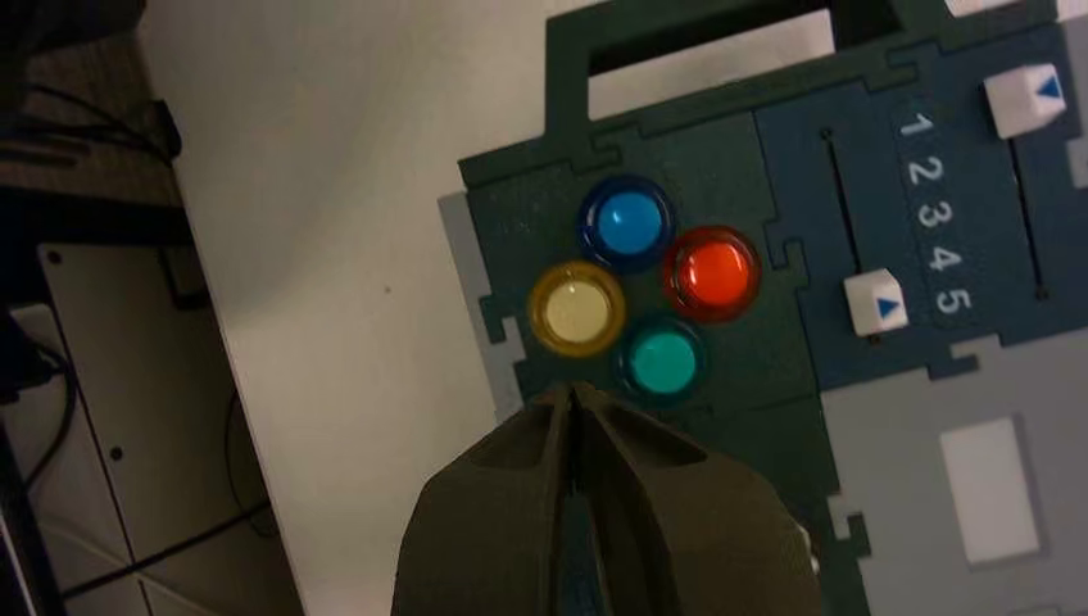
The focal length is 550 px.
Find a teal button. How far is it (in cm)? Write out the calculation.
Pixel: (662, 356)
Endpoints: (632, 366), (695, 359)
Apparent span = √((695 − 632)² + (366 − 359)²) = 63 px
Physical span ≈ 2.1 cm
Depth = focal length × physical span / apparent span = 550 × 2.1 / 63 = 18.3 cm
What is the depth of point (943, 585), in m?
0.191
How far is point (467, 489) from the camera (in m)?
0.081
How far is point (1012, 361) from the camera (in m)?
0.182
